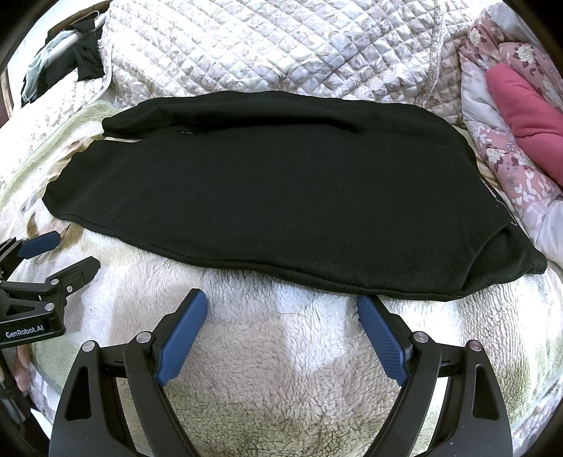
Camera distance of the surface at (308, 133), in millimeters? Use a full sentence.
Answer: In camera coordinates, the surface at (308, 133) has a depth of 204 mm.
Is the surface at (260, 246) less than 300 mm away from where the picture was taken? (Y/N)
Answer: Y.
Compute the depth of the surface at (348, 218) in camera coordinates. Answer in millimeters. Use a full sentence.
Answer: The estimated depth of the surface at (348, 218) from the camera is 134 mm.
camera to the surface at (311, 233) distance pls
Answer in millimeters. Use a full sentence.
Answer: The depth of the surface at (311, 233) is 128 mm.
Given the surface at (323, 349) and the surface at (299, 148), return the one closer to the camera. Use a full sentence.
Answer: Of the surface at (323, 349) and the surface at (299, 148), the camera is closer to the surface at (323, 349).
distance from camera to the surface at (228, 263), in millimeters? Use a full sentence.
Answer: The distance between the camera and the surface at (228, 263) comes out to 117 mm.
